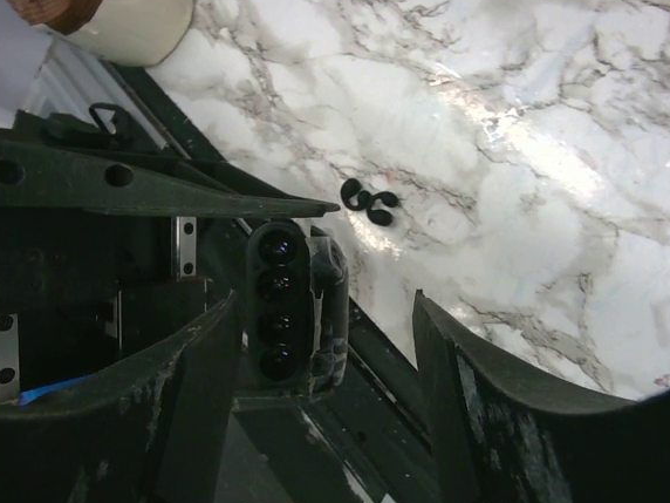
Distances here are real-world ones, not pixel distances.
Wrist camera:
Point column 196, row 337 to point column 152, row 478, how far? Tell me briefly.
Somewhere around 3.6 cm.
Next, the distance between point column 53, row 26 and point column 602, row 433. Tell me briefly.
Looks like 50.3 cm.
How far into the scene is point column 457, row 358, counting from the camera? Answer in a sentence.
Point column 457, row 358 sits about 9.3 cm away.
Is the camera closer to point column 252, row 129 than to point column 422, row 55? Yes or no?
No
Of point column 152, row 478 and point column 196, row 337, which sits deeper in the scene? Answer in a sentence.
Point column 196, row 337 is further away.
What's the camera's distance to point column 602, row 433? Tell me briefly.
Maybe 4.4 cm.
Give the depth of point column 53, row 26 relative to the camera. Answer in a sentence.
The camera is 40.6 cm from point column 53, row 26.
